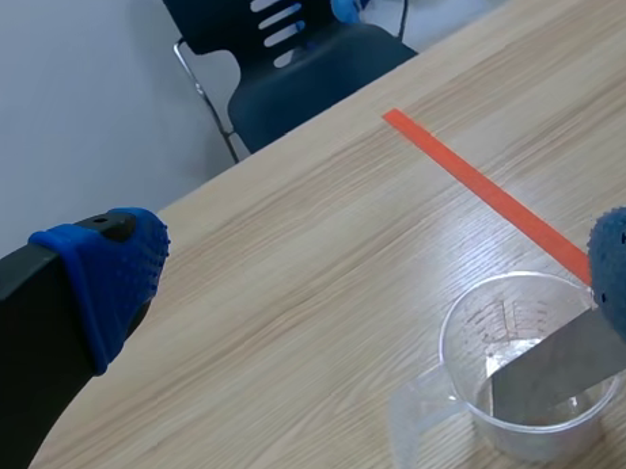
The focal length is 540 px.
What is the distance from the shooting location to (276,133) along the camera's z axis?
1.153 m

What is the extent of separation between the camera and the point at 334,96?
45.87 inches

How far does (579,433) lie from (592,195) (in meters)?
0.222

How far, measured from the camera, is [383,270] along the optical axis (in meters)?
0.453

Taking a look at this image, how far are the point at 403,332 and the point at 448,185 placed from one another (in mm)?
153

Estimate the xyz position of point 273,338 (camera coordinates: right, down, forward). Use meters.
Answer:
(-0.032, 0.086, 0.450)

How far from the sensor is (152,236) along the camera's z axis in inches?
4.28

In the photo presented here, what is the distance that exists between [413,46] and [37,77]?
1.626 meters

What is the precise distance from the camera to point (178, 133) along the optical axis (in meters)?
1.212

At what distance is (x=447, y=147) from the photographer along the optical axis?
1.694 feet

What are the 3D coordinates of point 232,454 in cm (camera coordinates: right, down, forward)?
(-5.8, 16.1, 40.0)

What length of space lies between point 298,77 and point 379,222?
857 millimetres

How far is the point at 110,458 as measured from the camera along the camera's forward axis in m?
0.432

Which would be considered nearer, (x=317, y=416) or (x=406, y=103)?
(x=317, y=416)

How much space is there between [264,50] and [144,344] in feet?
3.149

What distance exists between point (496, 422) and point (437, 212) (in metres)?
0.235

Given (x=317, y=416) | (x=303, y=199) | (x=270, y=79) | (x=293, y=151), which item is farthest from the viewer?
(x=270, y=79)

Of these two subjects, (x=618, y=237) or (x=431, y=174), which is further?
(x=431, y=174)

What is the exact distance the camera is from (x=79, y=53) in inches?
37.15

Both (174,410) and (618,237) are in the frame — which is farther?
(174,410)

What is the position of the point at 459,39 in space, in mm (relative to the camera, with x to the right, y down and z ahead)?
(174, -231, 614)

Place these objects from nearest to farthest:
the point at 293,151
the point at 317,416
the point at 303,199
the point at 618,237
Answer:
the point at 618,237
the point at 317,416
the point at 303,199
the point at 293,151

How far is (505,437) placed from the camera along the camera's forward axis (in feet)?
0.945
